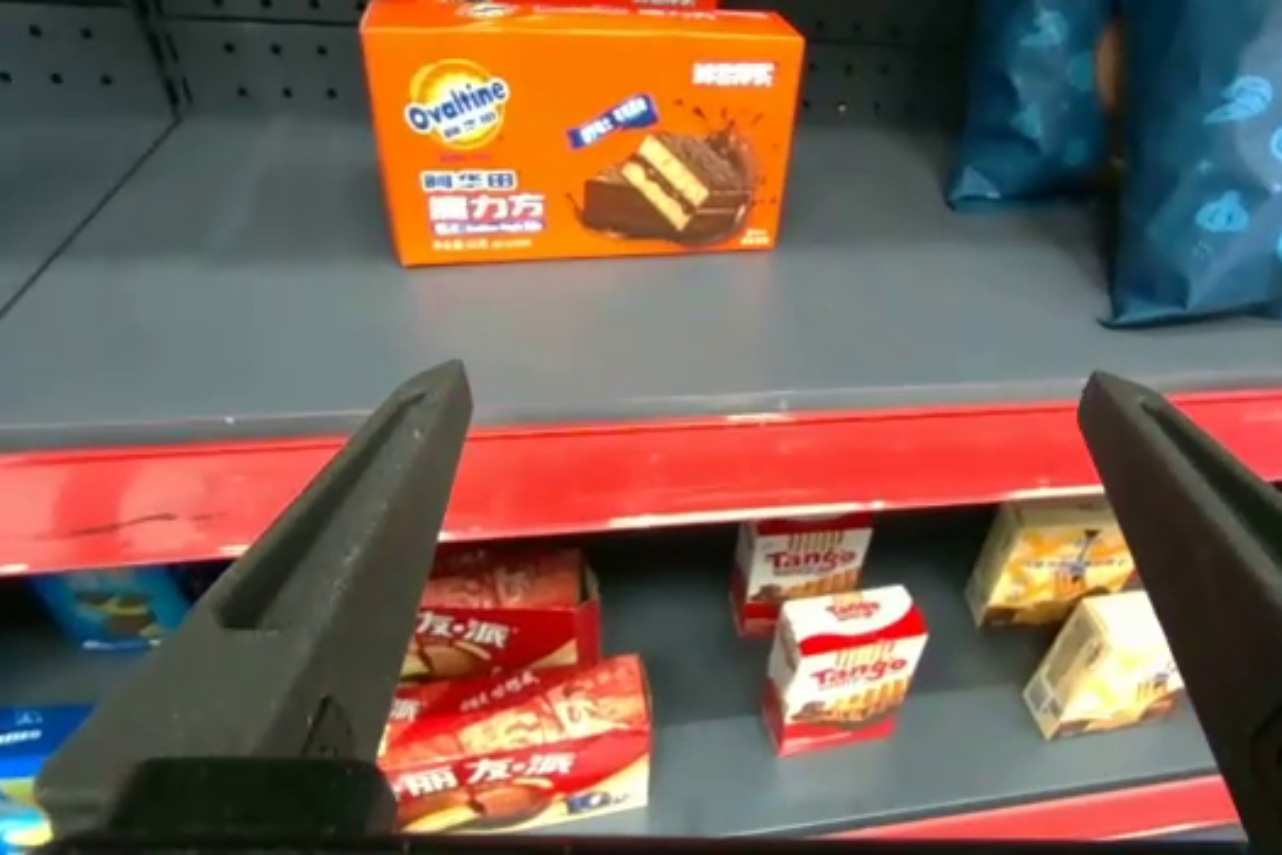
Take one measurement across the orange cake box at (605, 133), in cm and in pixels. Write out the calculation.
Actual size ~ 17.2 cm
Edge pixels: (377, 133), (792, 133)
Size in pixels = 792 - 377 = 415 px
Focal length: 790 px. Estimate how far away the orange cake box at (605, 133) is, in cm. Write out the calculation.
Distance from the camera = focal length * actual size / size in pixels = 790 * 17.2 / 415 = 32.7 cm
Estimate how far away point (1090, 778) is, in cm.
61.0
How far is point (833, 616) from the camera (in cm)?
54.6
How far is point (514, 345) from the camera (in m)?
0.310
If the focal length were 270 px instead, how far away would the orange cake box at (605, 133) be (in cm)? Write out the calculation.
Distance from the camera = focal length * actual size / size in pixels = 270 * 17.2 / 415 = 11.2 cm
